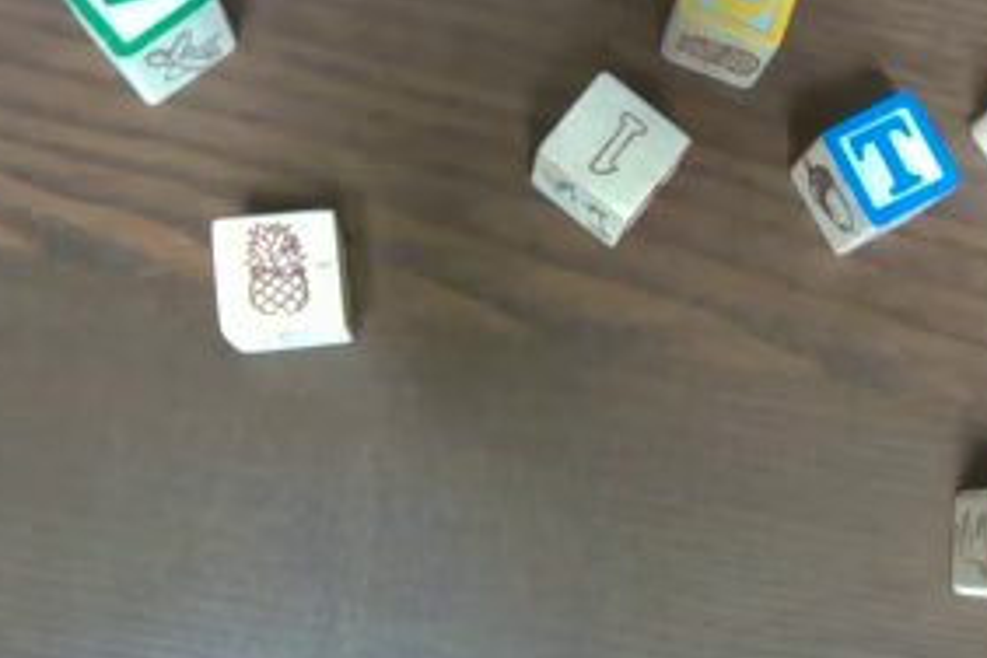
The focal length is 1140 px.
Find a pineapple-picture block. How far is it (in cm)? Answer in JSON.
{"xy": [278, 250], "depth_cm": 28.4}
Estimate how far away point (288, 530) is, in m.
0.306
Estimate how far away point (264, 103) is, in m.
0.319
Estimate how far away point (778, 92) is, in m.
0.339
